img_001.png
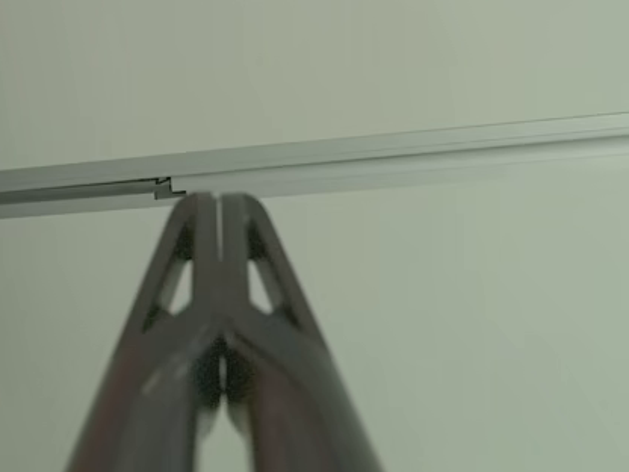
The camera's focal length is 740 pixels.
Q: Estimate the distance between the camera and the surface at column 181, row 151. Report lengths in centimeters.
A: Somewhere near 75.6 centimetres.
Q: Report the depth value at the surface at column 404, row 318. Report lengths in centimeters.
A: Estimated at 94.5 centimetres.
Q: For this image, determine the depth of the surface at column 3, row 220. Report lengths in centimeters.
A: Close to 77.5 centimetres.
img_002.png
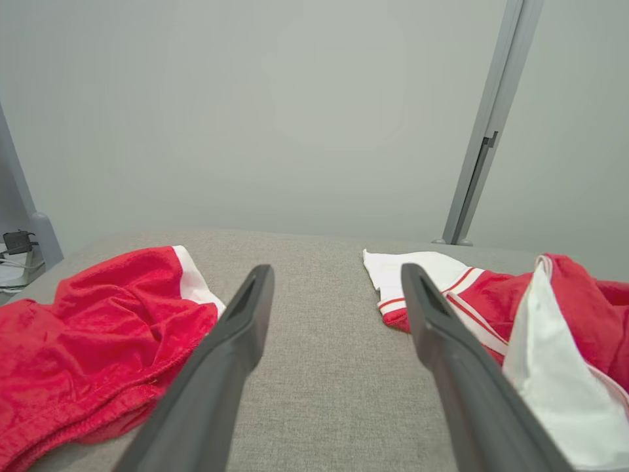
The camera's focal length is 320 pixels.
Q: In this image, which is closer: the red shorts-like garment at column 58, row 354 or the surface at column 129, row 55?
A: The red shorts-like garment at column 58, row 354, it seems.
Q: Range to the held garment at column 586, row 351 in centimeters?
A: 20.1 centimetres from the camera.
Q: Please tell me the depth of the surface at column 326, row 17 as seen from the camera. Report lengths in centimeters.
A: It's roughly 58.2 centimetres from the lens.
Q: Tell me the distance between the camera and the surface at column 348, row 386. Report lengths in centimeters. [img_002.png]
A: 24.0 centimetres from the camera.
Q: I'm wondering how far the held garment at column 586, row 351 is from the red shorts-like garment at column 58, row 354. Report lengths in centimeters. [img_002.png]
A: About 35.6 centimetres apart.
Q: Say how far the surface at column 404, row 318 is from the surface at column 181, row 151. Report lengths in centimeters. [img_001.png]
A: Looks like 36.1 centimetres.
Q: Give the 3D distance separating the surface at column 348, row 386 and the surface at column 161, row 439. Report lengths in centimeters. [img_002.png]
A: Looks like 20.8 centimetres.
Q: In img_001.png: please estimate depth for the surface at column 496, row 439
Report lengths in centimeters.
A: The camera is 110.5 centimetres from the surface at column 496, row 439.
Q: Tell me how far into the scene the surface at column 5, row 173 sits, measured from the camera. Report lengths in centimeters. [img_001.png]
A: It's about 73.6 centimetres away.
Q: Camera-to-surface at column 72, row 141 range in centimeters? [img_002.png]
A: Maybe 69.6 centimetres.
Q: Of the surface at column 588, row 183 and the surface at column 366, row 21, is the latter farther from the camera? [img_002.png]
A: No.
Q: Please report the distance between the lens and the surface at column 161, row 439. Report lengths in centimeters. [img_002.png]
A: Roughly 5.5 centimetres from the viewpoint.
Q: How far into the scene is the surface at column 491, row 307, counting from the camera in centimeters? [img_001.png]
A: It's about 95.7 centimetres away.
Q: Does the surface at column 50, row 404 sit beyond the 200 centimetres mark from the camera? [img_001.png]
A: No.
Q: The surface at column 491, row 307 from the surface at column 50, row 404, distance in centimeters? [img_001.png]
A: ~56.5 centimetres
